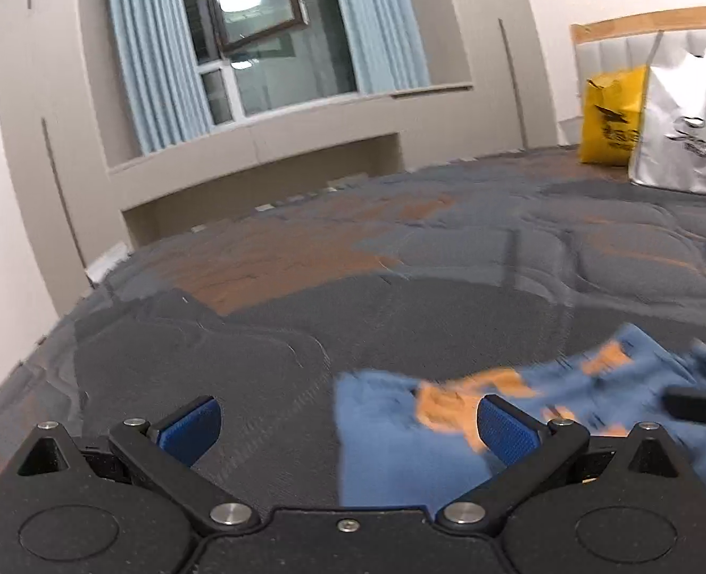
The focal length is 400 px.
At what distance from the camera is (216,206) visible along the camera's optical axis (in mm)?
1932

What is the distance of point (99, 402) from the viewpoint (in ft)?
1.101

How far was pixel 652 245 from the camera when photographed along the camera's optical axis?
15.62 inches

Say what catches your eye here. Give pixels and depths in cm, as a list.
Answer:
- blue pants (398,447): 15.5 cm
- grey-and-orange bed cover (398,277): 47.2 cm

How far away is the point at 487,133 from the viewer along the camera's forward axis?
1.900 meters

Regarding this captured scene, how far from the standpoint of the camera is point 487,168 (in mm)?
1116

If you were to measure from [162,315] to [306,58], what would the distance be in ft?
7.547

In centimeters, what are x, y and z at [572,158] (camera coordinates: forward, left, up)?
(108.1, -69.7, 41.3)

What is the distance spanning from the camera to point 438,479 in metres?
0.139

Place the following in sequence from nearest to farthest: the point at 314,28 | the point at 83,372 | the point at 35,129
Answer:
the point at 83,372 < the point at 35,129 < the point at 314,28

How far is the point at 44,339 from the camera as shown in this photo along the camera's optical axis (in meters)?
0.577

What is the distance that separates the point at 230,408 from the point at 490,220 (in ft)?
1.626

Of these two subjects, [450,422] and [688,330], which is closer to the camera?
[450,422]

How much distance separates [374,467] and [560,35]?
2359mm

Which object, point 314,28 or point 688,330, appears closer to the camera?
point 688,330

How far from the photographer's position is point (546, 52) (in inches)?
71.00

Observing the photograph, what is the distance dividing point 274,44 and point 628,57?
6.623 ft

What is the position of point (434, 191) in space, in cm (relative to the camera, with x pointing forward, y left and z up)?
(91.6, -19.5, 22.7)
